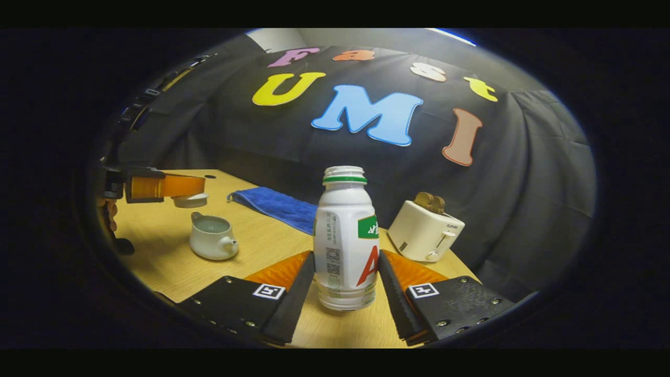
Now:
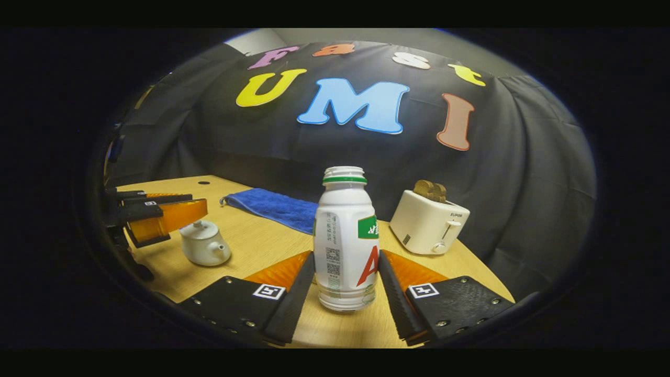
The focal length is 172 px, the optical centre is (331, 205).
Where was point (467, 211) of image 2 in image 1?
[462, 224]
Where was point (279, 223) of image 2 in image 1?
[283, 223]
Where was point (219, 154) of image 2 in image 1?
[230, 149]
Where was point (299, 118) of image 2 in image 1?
[313, 122]
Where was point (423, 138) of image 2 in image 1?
[429, 152]
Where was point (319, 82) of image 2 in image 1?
[336, 88]
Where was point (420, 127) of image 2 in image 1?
[427, 140]
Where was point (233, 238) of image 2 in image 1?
[239, 234]
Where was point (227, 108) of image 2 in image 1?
[242, 105]
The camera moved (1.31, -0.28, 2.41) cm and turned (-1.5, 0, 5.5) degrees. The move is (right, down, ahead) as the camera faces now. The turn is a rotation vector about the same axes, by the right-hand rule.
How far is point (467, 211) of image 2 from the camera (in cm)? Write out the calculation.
Same point in image 1: (462, 224)
Lens distortion: too large to triangulate
Estimated depth ~ 29.7 cm
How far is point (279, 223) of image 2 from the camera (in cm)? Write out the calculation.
Same point in image 1: (283, 223)
Lens distortion: small
Without the rotation = (283, 223) rotated by (1.5, 0, -5.5) degrees = (285, 223)
Parallax in x = 285 - 279 = 6 px, too small to triangulate
Estimated depth ~ 38.7 cm
